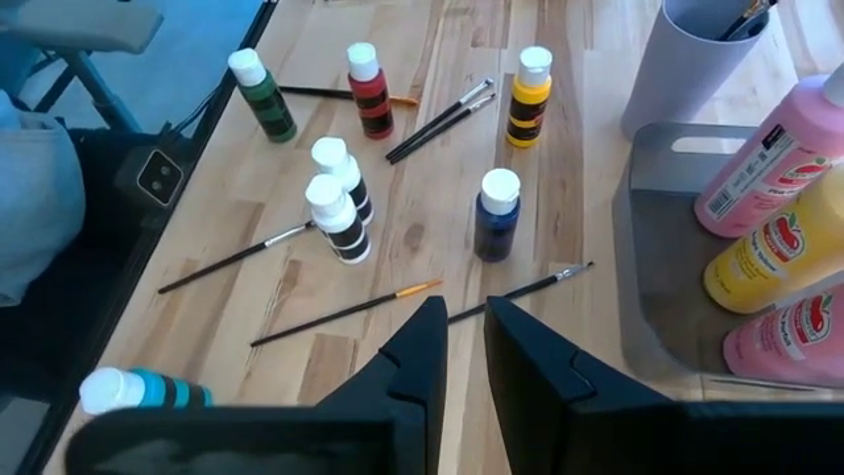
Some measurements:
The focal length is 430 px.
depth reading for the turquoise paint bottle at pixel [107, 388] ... 0.25 m
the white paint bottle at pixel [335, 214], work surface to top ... 0.10 m
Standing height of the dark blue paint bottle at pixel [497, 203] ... 0.10 m
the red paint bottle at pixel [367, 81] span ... 0.10 m
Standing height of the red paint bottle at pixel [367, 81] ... 0.10 m
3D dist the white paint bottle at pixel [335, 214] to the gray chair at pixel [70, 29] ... 0.69 m
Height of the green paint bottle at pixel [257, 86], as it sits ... 0.10 m
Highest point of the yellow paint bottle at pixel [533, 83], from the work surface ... 0.10 m
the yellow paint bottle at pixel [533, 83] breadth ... 0.03 m
